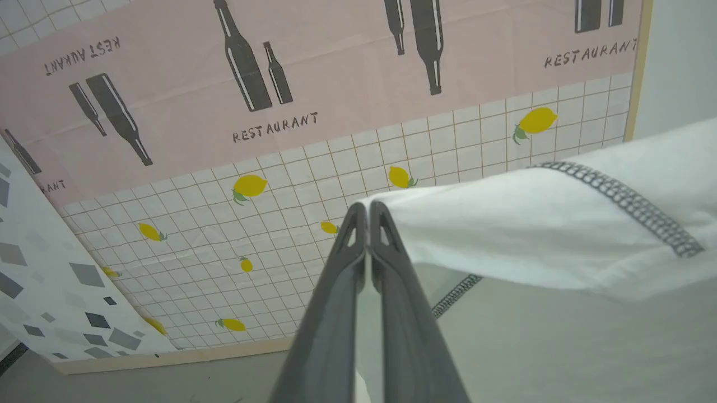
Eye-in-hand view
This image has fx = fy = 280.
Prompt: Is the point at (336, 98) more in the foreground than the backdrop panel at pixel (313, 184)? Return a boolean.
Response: true

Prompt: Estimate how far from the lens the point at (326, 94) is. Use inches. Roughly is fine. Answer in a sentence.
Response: The z-distance from the camera to the point at (326, 94) is 20 in.

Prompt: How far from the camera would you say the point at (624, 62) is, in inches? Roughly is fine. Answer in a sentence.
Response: Measured from the camera, the point at (624, 62) is 19 in away.

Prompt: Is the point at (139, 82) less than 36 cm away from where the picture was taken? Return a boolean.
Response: false

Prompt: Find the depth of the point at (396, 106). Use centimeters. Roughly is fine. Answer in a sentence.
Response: The point at (396, 106) lies at roughly 51 cm from the camera.

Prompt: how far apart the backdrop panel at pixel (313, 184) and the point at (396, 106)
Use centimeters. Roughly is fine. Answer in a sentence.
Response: The real-world distance between the backdrop panel at pixel (313, 184) and the point at (396, 106) is approximately 23 cm.

